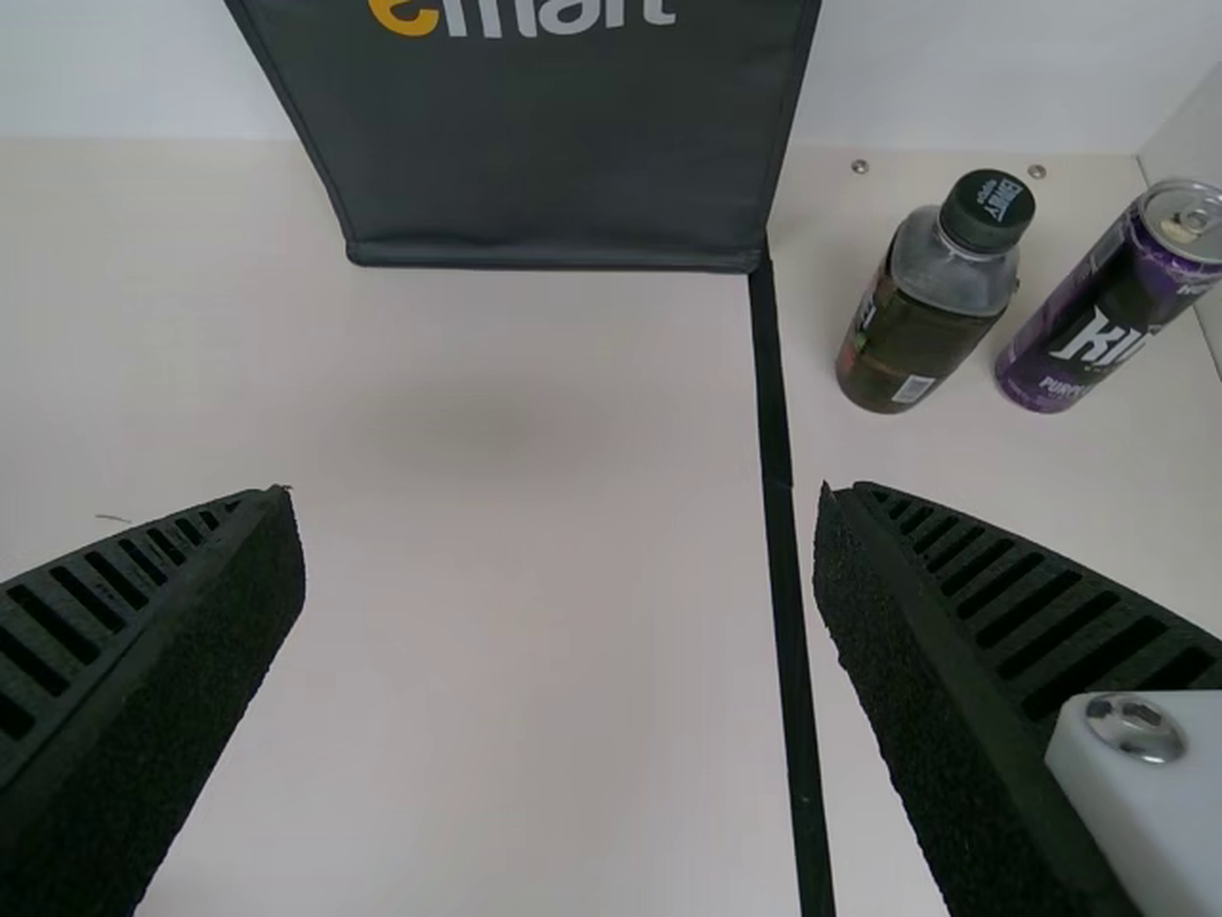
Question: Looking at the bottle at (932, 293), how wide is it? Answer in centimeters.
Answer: 6.7

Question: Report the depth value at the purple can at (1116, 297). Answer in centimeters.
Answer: 39.5

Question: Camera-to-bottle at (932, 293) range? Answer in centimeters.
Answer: 38.6

